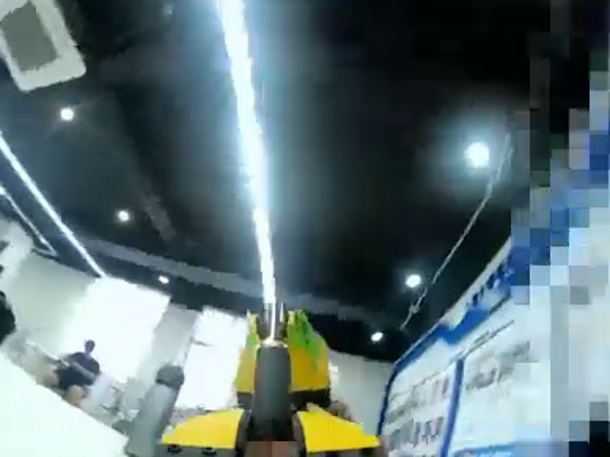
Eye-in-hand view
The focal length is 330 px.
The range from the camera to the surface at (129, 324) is 445.7 cm.
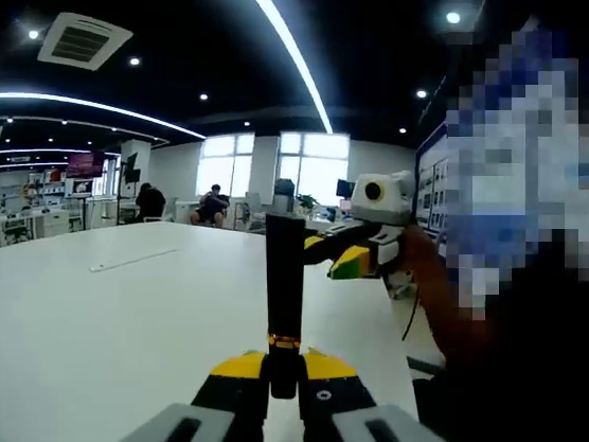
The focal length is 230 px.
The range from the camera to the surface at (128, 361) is 14.3 cm.
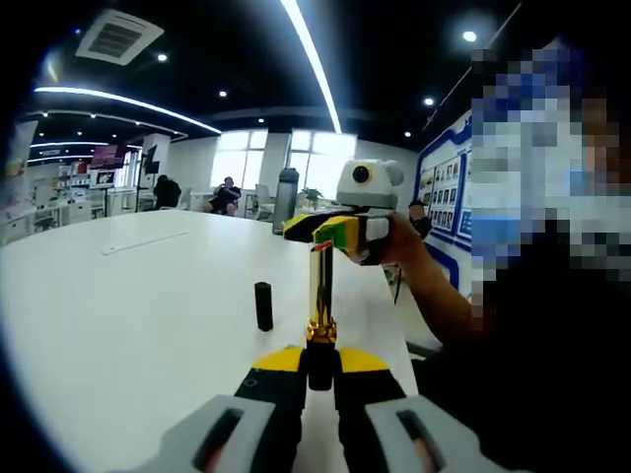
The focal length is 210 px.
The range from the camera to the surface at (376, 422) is 4.7 cm.
